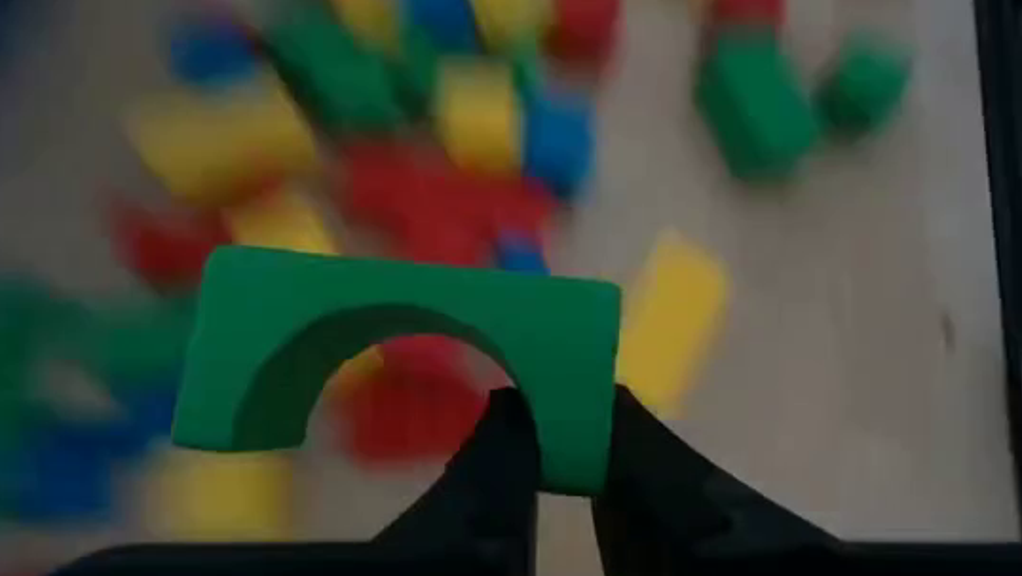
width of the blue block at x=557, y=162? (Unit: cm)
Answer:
Approximately 3.0 cm
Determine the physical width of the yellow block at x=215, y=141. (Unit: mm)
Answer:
Approximately 39 mm
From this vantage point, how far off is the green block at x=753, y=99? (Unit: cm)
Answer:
Approximately 26.1 cm
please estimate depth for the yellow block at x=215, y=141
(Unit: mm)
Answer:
Approximately 242 mm
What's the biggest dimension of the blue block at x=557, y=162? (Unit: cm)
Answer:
Approximately 4.2 cm
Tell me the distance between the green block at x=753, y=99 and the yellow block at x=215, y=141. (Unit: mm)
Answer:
Approximately 222 mm
